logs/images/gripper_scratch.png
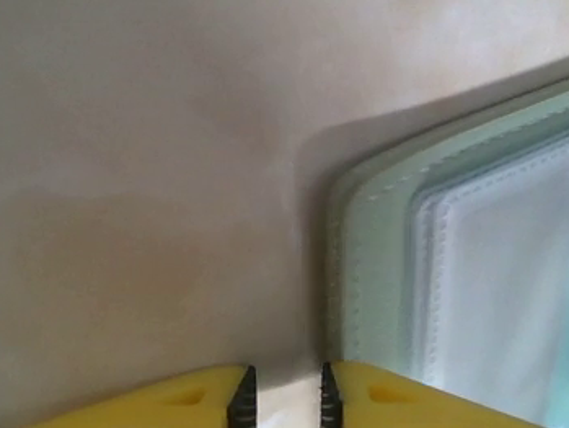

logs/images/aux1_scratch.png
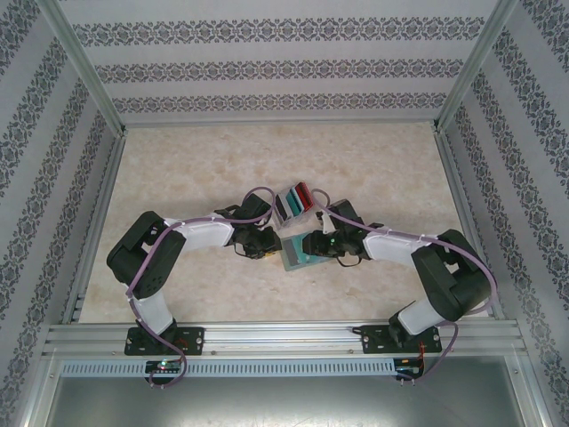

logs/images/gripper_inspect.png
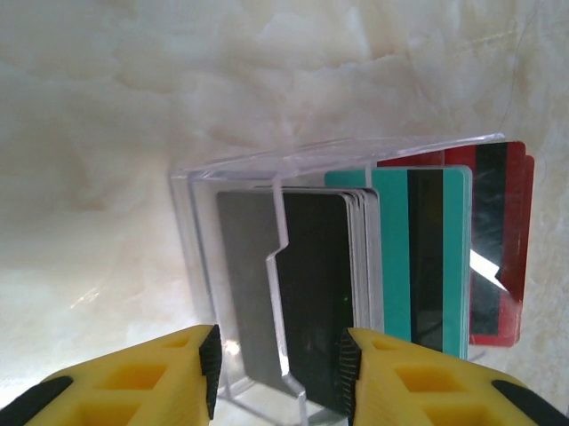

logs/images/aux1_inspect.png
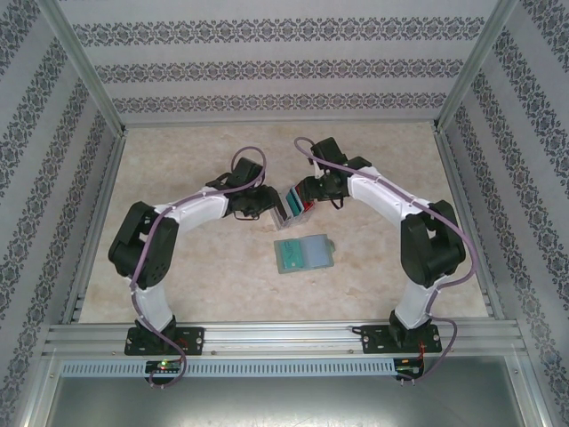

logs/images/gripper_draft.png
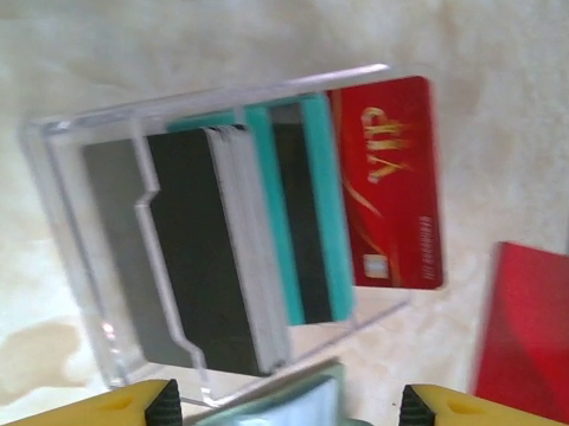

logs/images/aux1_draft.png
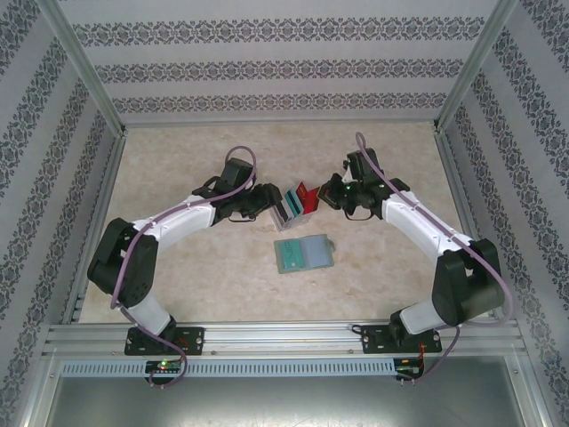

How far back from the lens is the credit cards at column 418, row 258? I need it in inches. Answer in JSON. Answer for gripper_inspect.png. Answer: {"answer_in": 5.3}
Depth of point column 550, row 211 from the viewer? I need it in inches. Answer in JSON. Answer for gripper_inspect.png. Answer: {"answer_in": 13.4}
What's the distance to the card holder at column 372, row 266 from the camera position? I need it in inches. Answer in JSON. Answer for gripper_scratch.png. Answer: {"answer_in": 3.4}
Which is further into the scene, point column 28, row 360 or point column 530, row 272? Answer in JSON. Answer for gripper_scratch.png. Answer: {"answer": "point column 530, row 272"}
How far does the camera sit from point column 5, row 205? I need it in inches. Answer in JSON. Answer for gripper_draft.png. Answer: {"answer_in": 6.0}
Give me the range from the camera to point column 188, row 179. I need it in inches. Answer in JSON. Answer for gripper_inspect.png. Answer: {"answer_in": 5.4}
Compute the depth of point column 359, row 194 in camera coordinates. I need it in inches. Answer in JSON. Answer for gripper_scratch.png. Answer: {"answer_in": 3.2}
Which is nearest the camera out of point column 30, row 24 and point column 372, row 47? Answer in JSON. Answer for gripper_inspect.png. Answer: {"answer": "point column 30, row 24"}
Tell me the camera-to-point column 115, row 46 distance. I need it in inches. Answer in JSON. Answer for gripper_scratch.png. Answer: {"answer_in": 2.4}
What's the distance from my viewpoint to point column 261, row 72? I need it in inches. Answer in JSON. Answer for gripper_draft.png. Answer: {"answer_in": 8.7}
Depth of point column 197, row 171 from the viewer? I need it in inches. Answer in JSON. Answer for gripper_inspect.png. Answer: {"answer_in": 5.4}
